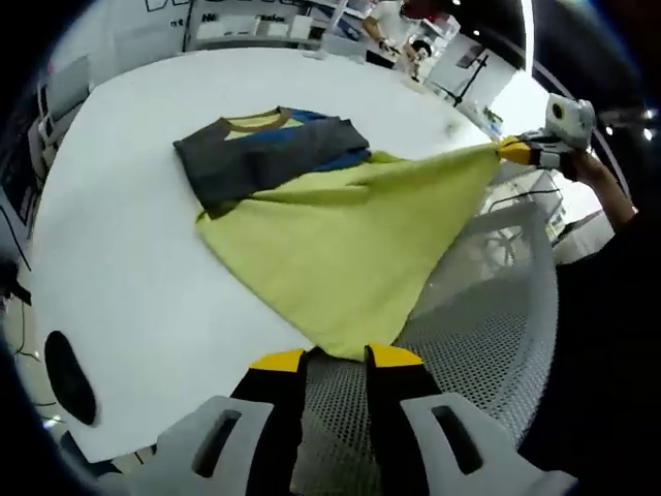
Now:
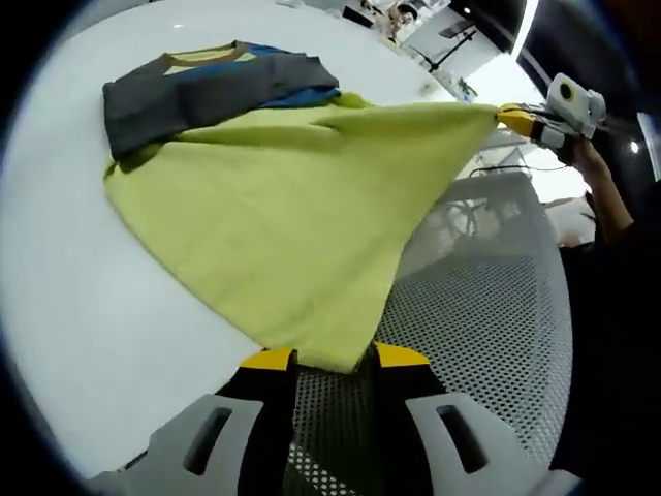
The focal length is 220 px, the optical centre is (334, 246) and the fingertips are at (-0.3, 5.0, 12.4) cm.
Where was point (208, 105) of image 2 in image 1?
[271, 172]
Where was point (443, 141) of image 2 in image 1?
[454, 185]
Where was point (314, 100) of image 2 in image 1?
[350, 161]
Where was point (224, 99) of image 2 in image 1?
[283, 167]
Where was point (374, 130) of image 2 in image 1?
[398, 183]
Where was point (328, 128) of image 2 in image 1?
[362, 186]
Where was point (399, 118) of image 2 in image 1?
[416, 170]
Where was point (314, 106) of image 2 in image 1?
[350, 167]
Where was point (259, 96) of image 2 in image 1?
[308, 163]
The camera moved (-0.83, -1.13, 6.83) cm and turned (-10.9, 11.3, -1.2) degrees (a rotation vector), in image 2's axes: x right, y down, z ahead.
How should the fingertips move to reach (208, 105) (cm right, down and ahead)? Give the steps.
Same point in image 1: (271, 172)
Lens distortion: too large to triangulate
Estimated depth ≈ 14.5 cm
Right of the camera ≈ -11.6 cm
Down from the camera ≈ -12.9 cm
From the fingertips = (right, down, depth) - fingertips = (-11.6, -12.9, 14.5) - (-0.3, 5.0, 12.4) = (-11.3, -17.9, 2.1) cm
Would the fingertips close on that exact spot? no
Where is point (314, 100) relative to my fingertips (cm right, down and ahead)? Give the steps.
Same point in image 1: (350, 161)
Lens distortion: too large to triangulate
Estimated depth ≈ 23.2 cm
Right of the camera ≈ -2.5 cm
Down from the camera ≈ -18.4 cm
From the fingertips = (right, down, depth) - fingertips = (-2.5, -18.4, 23.2) - (-0.3, 5.0, 12.4) = (-2.2, -23.4, 10.8) cm
Would the fingertips close on that exact spot? no
